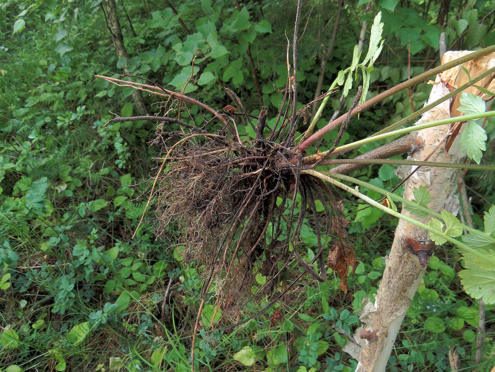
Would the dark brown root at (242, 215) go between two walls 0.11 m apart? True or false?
False
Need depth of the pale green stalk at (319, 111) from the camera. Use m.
0.342
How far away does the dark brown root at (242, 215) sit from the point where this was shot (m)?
0.321
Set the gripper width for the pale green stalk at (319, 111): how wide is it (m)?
0.004
